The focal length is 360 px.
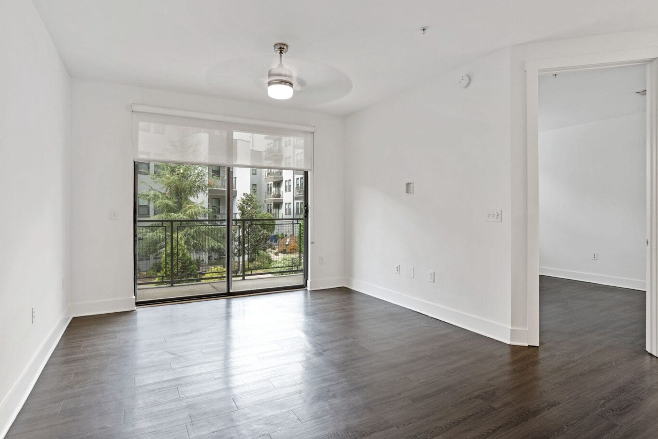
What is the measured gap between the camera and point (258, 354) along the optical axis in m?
2.85

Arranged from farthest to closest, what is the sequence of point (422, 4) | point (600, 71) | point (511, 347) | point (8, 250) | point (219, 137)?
1. point (219, 137)
2. point (600, 71)
3. point (511, 347)
4. point (422, 4)
5. point (8, 250)

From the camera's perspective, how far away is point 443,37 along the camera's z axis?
3041 mm

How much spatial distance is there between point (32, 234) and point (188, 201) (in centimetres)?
229

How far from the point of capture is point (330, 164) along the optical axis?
5427 mm

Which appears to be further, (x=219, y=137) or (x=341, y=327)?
(x=219, y=137)

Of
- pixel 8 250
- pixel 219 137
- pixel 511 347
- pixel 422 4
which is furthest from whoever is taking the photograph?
pixel 219 137

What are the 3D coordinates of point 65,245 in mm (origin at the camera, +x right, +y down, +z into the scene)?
(-2660, 264, 3600)

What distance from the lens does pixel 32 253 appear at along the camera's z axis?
2.44m

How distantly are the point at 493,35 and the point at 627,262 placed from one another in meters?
4.59

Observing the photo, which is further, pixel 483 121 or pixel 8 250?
pixel 483 121

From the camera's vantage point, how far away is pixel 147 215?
14.6 ft

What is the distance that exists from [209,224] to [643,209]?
6263mm

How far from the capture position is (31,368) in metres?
2.31

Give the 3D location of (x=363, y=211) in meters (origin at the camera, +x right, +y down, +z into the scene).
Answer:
(0.48, -0.11, 5.15)

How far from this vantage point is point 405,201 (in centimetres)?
438

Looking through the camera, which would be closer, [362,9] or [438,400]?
[438,400]

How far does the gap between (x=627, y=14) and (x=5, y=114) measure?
4.10m

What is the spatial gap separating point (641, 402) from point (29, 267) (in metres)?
3.92

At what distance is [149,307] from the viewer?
4266mm

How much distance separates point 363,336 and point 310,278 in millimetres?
2060

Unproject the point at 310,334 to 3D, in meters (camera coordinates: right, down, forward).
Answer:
(-0.17, 1.06, 3.35)

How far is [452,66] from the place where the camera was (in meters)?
3.66
